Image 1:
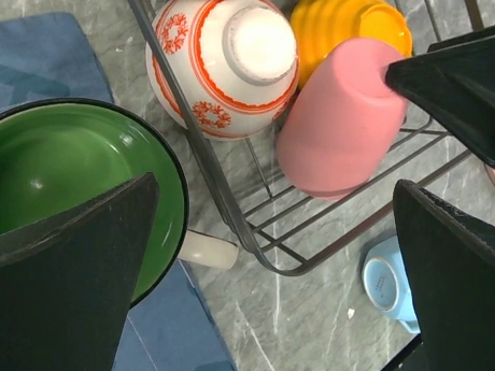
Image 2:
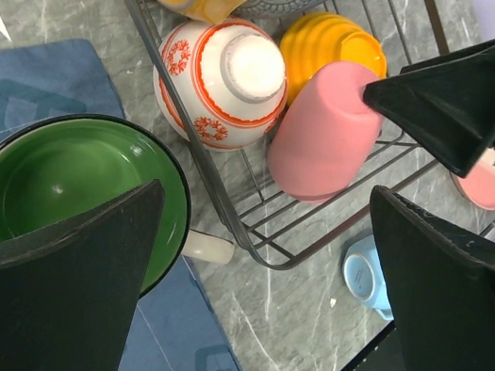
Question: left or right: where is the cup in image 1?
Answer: right

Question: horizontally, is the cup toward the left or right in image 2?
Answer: right

